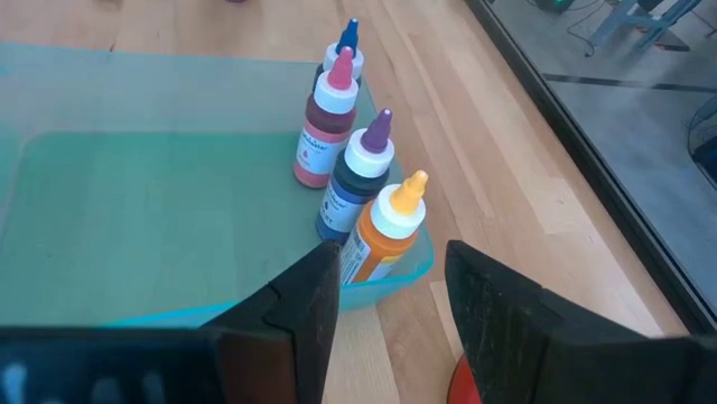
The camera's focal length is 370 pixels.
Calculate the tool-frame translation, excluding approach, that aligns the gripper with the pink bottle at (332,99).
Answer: Shift 1.1 in left and 1.4 in up.
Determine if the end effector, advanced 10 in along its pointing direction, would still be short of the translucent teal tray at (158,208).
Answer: no
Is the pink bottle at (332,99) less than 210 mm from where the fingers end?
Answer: yes
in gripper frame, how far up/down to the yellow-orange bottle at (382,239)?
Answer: It's 1.3 in down in the gripper's frame.
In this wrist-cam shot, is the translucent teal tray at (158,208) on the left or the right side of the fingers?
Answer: My answer: left.
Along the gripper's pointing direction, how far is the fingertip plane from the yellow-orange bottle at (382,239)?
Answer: 3.3 in or so.
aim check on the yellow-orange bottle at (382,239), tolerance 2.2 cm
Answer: no
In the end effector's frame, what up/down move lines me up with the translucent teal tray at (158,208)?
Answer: The gripper should go 1.5 in down.
